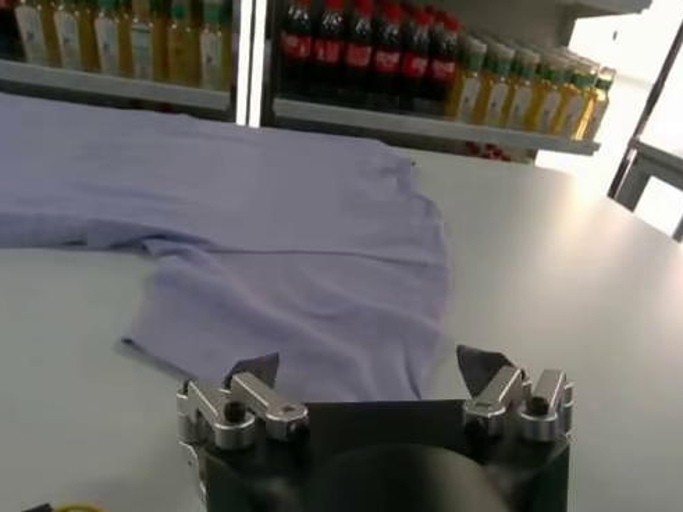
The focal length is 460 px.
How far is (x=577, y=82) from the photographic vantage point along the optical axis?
1161mm

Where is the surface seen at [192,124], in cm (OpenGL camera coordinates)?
(-18.2, 16.1, -57.4)

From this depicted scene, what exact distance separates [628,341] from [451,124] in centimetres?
92.8

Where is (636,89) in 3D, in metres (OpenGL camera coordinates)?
(1.104, 0.621, -1.674)

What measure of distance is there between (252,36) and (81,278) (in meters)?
0.791

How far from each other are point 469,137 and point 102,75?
0.869m

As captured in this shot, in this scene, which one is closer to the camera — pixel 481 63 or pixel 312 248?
pixel 312 248

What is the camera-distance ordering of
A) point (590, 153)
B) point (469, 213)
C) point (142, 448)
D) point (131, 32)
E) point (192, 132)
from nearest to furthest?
point (142, 448)
point (469, 213)
point (192, 132)
point (131, 32)
point (590, 153)

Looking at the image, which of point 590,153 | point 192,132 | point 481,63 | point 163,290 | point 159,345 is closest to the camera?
point 159,345

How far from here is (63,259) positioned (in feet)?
0.966

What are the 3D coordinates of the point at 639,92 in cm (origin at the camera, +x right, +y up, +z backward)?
(112.0, 61.4, -168.3)

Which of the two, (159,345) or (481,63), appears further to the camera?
(481,63)

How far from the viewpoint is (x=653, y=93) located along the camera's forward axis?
1.081 m

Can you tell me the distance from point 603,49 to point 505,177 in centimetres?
102.1

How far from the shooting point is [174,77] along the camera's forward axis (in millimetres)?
1071

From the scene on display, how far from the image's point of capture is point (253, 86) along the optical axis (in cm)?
97.9

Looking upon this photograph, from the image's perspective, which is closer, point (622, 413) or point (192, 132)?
point (622, 413)

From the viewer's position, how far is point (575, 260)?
408 mm

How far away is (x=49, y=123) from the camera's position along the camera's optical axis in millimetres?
504

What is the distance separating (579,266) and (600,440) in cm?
21.0

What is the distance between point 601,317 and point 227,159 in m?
0.379

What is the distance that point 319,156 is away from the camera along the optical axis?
21.25 inches

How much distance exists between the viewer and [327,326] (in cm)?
26.8
